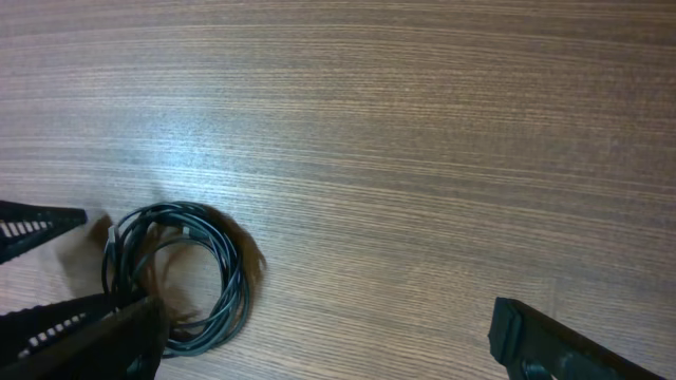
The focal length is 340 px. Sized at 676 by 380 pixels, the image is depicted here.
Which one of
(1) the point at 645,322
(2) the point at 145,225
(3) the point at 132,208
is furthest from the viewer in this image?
(3) the point at 132,208

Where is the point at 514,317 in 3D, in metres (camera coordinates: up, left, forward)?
(-0.033, -0.046, 0.087)

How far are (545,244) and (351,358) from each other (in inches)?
6.26

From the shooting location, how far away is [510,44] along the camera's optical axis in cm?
25.0

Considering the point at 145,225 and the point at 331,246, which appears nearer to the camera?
the point at 331,246

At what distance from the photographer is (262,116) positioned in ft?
0.95

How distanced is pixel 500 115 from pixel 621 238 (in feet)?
0.37

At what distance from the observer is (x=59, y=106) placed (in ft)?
1.14

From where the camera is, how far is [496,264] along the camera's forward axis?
237 millimetres

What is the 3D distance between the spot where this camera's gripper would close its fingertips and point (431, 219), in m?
0.17

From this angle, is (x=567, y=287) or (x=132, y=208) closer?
(x=567, y=287)

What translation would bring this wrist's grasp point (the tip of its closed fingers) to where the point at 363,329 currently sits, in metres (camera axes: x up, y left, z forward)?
(-0.069, -0.022, 0.158)

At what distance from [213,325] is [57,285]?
0.588 ft

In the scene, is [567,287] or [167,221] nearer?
[567,287]

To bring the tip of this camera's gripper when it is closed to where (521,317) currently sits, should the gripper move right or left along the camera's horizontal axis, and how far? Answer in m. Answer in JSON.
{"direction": "right", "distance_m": 0.046}

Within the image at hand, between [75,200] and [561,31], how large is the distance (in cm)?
44.0

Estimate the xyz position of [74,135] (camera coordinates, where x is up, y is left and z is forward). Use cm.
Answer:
(5.4, 25.9, 33.8)

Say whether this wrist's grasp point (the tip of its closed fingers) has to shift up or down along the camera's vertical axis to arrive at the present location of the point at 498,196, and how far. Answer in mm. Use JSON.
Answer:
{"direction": "up", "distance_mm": 30}

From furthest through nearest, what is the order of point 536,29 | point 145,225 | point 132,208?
point 132,208, point 145,225, point 536,29

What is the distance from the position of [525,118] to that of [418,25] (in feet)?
0.35

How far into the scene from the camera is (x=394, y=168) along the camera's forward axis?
0.26 meters

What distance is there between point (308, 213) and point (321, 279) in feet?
0.17

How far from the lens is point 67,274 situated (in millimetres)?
321

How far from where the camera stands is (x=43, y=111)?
351 millimetres

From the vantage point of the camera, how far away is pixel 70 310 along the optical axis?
0.23 meters

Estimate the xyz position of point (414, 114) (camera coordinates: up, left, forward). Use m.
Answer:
(0.057, -0.061, 0.261)

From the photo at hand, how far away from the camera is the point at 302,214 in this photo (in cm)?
27.3
